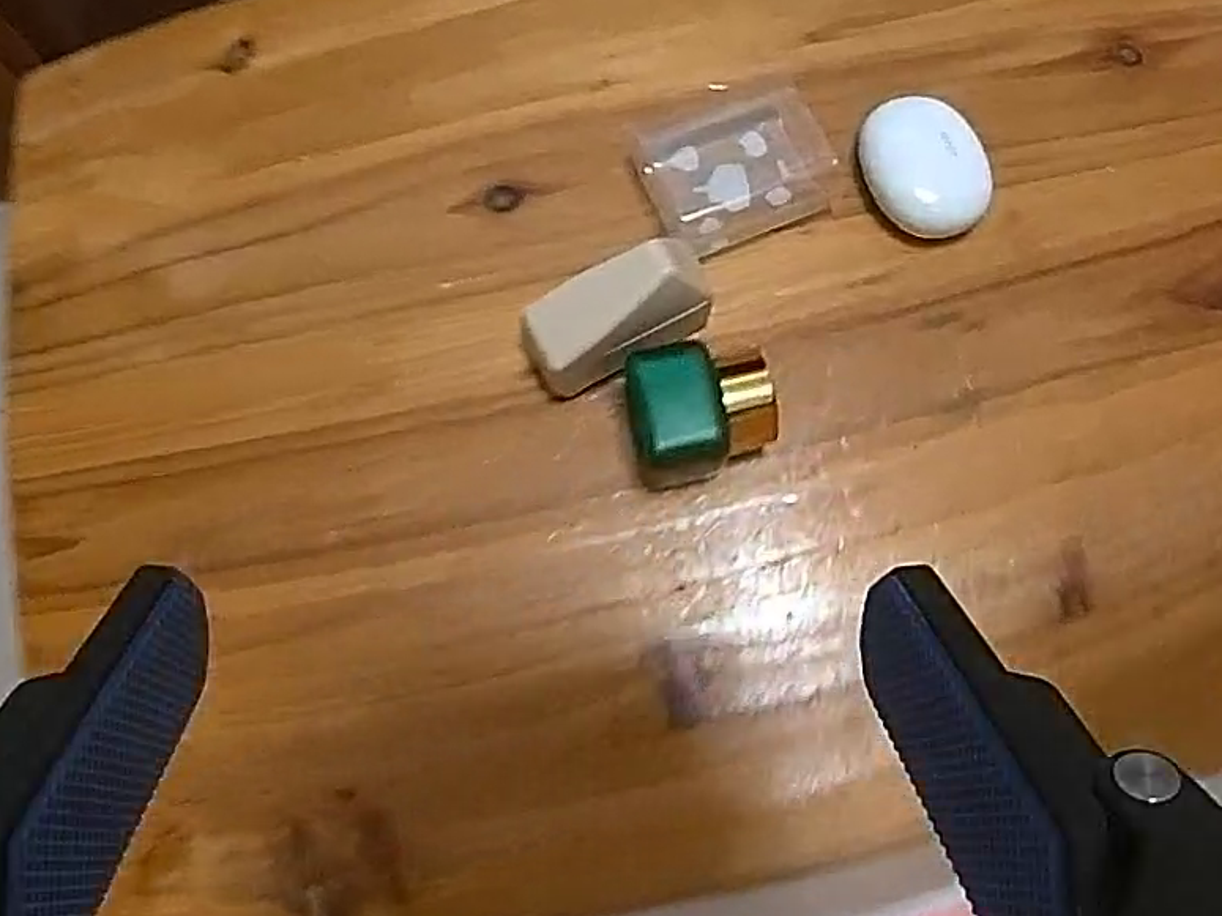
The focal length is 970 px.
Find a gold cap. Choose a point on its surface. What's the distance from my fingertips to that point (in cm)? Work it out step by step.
Where the fingertips would meet: pixel (523, 575), depth ~ 13.1 cm
Gold cap: pixel (745, 380), depth ~ 28.3 cm
Ahead = object depth - fingertip depth = 28.3 - 13.1 = 15.2 cm
Right of the fingertips ~ 6.5 cm
Down from the fingertips ~ -1.7 cm
Total distance = sqrt(ahead**2 + right**2 + down**2) = sqrt(15.2**2 + 6.5**2 + (-1.7)**2) = 16.6 cm
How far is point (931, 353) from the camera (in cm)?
30.9
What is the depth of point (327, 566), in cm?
31.0
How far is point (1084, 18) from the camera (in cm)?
34.8
